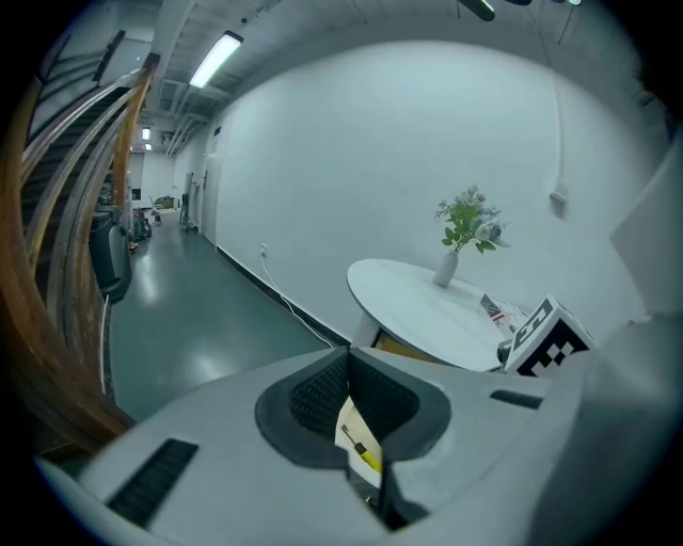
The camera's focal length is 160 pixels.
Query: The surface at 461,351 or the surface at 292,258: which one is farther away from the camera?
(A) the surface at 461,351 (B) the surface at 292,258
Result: B
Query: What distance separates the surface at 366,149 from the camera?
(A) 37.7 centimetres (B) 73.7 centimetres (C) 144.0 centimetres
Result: B
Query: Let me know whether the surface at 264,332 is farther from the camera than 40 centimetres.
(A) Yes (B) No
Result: A
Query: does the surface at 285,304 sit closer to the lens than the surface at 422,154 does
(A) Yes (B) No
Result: B
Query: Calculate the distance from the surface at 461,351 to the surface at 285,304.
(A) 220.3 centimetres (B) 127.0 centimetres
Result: B
